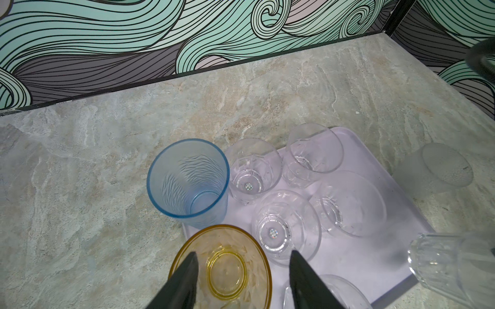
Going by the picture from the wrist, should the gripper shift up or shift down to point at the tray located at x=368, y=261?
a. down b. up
a

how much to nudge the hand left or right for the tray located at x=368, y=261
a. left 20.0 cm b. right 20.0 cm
b

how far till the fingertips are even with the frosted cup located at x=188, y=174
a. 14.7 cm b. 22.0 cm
a

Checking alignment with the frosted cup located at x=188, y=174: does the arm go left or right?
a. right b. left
b

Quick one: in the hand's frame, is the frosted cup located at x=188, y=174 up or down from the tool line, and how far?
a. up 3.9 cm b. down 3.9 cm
b

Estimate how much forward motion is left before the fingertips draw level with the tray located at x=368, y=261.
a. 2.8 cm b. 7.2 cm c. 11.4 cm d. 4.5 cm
c

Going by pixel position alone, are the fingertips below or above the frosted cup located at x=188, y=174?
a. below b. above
a

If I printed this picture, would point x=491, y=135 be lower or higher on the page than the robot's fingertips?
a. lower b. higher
b

